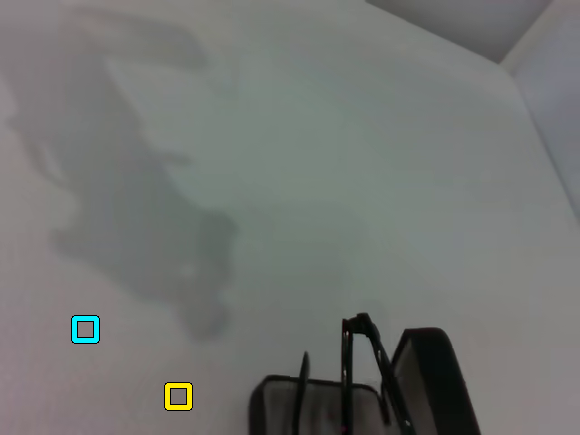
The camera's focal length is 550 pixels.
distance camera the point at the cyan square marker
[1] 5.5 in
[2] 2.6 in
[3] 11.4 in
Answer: [3] 11.4 in
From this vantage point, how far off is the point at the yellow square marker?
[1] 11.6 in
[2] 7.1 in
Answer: [1] 11.6 in
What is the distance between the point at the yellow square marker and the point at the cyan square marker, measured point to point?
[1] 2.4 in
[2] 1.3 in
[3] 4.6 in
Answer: [1] 2.4 in
